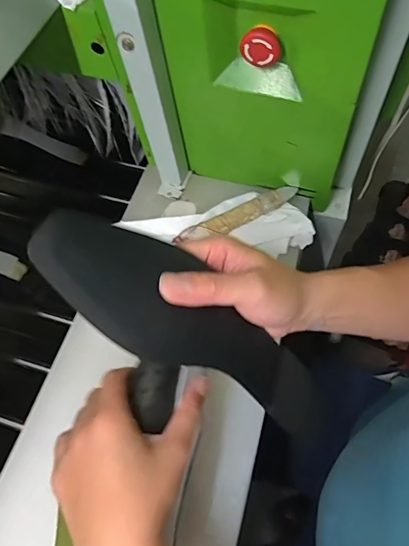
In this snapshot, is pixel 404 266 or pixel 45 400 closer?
pixel 404 266

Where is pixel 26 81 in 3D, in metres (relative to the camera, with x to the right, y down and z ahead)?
(-0.224, -0.248, 0.518)

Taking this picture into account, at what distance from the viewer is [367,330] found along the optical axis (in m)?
0.40

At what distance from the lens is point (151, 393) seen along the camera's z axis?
0.38 m

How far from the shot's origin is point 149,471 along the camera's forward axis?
341 mm

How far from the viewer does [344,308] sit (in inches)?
14.37

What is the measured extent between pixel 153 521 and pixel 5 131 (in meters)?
0.54

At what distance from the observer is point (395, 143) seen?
148.4cm

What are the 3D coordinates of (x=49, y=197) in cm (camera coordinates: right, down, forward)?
(-23.9, -12.7, 66.2)

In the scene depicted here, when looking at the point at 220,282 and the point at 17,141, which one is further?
the point at 17,141

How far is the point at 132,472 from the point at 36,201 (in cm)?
46.0

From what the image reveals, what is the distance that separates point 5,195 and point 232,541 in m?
0.53

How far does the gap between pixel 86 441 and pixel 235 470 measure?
172mm

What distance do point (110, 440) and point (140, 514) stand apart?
0.05m

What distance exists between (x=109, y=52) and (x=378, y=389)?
51.9 cm

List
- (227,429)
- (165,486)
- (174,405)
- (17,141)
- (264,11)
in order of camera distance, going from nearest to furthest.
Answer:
(165,486) < (174,405) < (227,429) < (264,11) < (17,141)

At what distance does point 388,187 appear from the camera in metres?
0.84

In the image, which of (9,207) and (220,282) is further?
(9,207)

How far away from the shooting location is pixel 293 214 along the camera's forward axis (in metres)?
0.52

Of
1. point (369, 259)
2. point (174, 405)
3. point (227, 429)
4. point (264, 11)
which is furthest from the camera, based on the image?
point (369, 259)

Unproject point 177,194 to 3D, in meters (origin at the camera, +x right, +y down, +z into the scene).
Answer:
(-0.035, -0.114, 0.566)

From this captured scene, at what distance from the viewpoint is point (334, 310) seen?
36.4 centimetres

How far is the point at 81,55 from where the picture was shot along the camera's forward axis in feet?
1.39
